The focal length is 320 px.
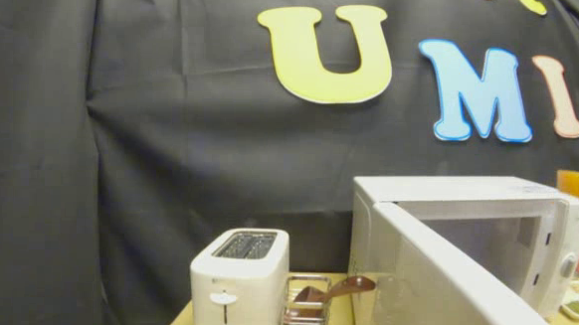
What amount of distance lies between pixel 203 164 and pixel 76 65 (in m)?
0.491

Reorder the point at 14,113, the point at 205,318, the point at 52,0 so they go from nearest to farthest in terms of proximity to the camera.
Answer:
the point at 205,318 < the point at 14,113 < the point at 52,0

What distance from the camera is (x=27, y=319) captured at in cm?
41.4

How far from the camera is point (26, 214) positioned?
1.598ft

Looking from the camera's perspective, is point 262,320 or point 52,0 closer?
point 262,320

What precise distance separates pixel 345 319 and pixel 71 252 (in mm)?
652

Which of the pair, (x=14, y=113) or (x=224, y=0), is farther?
(x=224, y=0)

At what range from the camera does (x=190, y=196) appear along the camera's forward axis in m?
0.782

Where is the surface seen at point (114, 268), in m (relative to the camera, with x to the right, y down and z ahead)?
(-0.499, 0.355, 0.777)

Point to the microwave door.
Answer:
(468, 304)

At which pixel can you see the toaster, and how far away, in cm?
[241, 288], 40.9 cm

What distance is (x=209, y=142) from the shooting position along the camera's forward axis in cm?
78.1

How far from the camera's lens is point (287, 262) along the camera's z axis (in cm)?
52.5

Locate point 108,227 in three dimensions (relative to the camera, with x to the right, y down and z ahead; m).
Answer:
(-0.498, 0.202, 0.764)

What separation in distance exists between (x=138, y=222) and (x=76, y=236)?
187mm

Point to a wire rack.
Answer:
(307, 311)

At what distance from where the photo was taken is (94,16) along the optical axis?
2.596ft

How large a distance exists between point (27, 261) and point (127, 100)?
54.3 cm

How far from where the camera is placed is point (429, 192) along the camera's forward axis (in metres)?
0.479

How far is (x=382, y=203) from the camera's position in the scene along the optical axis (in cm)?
44.8
